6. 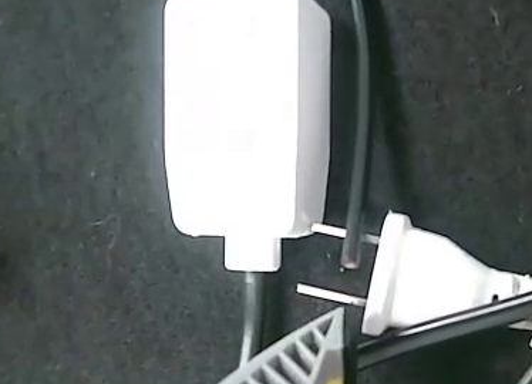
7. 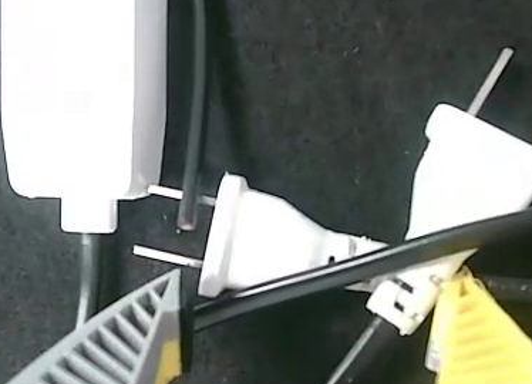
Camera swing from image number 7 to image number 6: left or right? left
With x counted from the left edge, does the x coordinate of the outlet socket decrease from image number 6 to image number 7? yes
